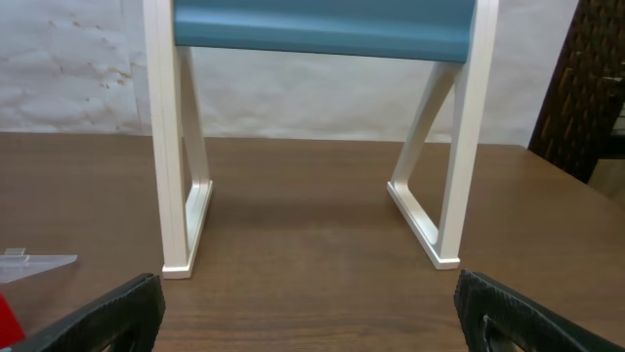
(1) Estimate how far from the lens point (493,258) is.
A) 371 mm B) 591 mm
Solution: A
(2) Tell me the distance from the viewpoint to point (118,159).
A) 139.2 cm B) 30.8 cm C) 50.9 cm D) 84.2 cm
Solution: C
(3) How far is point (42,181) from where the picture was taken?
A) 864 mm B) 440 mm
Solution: B
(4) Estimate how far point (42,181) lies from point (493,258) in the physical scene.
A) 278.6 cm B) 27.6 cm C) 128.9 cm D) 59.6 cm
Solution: D
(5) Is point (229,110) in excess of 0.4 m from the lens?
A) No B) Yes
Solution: B
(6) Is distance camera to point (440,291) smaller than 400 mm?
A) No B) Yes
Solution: B
